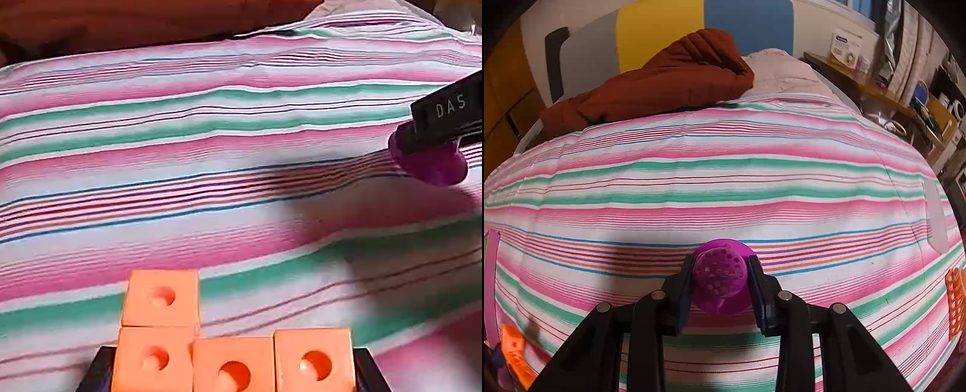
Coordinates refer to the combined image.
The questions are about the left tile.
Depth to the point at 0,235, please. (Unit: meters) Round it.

0.22m

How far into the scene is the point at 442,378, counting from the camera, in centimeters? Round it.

17cm

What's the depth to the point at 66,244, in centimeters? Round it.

21cm

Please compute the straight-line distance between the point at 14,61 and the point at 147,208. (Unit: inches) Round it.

11in

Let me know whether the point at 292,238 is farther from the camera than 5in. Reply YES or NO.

YES

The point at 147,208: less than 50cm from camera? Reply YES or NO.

YES

